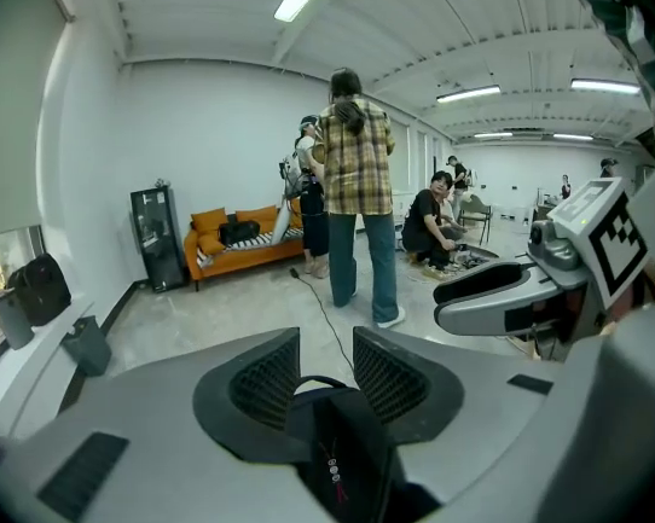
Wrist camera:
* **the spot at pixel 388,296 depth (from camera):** 1.22m
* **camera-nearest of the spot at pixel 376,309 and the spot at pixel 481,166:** the spot at pixel 376,309
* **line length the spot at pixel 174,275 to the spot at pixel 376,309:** 2.19m
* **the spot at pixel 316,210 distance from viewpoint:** 1.72m
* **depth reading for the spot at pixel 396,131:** 4.06m
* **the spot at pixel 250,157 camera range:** 2.30m
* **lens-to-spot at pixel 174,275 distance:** 1.79m
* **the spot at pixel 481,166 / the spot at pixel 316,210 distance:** 7.54m
